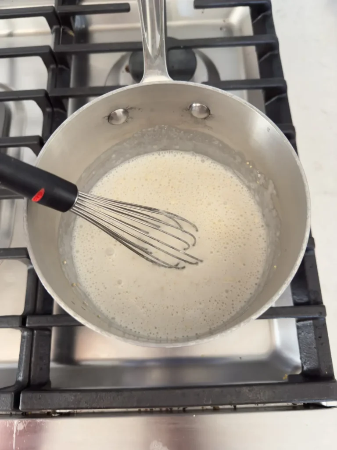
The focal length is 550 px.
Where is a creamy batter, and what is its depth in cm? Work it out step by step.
Pixel: (192, 284)
Edges: (115, 321), (235, 176)
Size in pixels = √((235 - 115)² + (321 - 176)²) = 188 px
Real size ≈ 15.0 cm
Depth = focal length × real size / size in pixels = 550 × 15.0 / 188 = 43.9 cm
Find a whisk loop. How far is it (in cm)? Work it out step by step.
Pixel: (141, 229)
Edges: (76, 201), (202, 260)
Size in pixels = √((202 - 76)² + (260 - 201)²) = 139 px
Real size ≈ 10.9 cm
Depth = focal length × real size / size in pixels = 550 × 10.9 / 139 = 43.1 cm
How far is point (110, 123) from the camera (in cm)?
43.0
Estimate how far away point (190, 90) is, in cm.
40.6
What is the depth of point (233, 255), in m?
0.44
